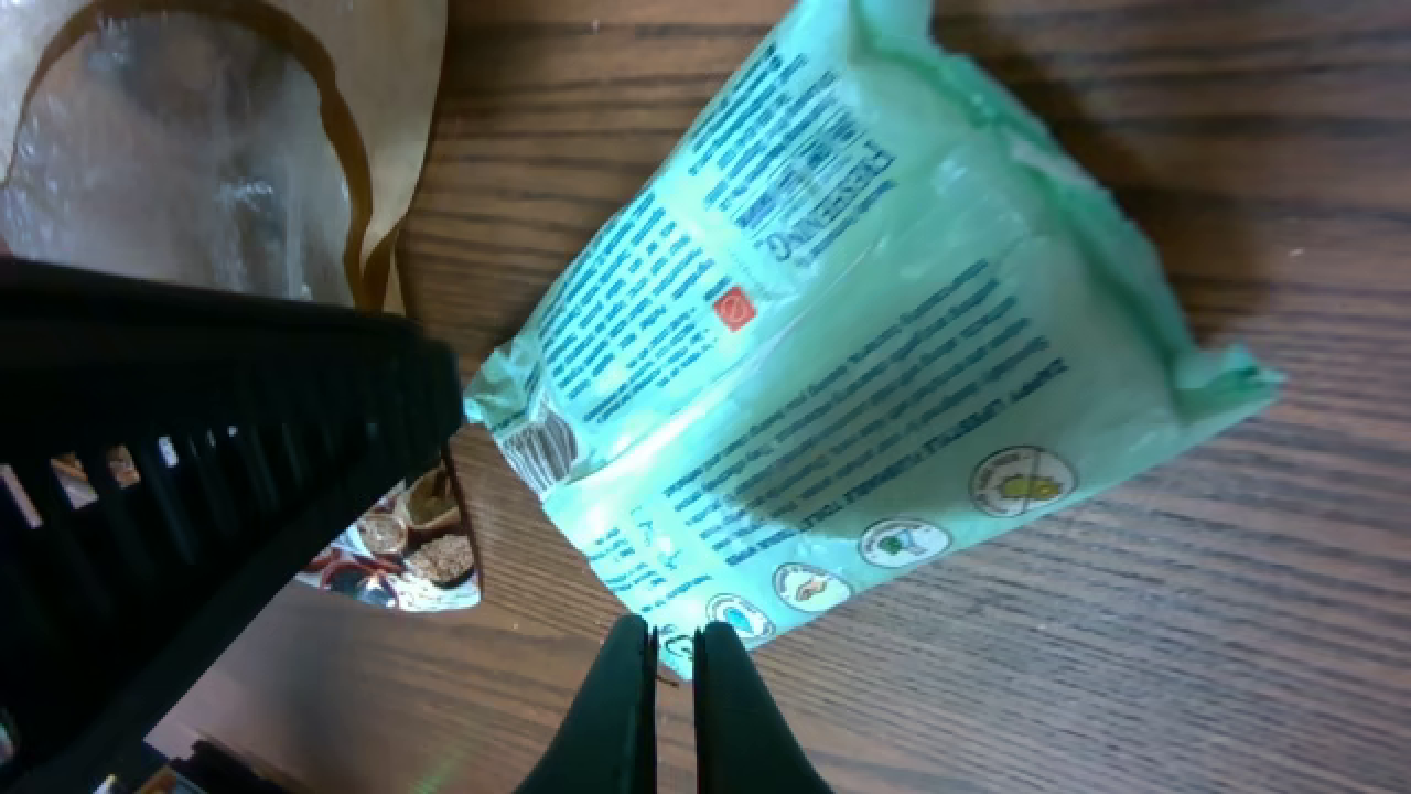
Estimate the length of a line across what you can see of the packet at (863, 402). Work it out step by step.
Physical span ≈ 6.8 cm
Edges: (656, 176), (986, 537)
Span in pixels = √((986 − 656)² + (537 − 176)²) = 489 px
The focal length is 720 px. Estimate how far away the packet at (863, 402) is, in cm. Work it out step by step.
Depth = focal length × physical span / span in pixels = 720 × 6.8 / 489 = 10.0 cm
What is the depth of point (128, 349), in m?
0.07
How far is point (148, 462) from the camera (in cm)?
7.8
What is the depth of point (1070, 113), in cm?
9.5
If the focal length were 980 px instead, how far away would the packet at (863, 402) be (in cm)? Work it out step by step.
Depth = focal length × physical span / span in pixels = 980 × 6.8 / 489 = 13.6 cm
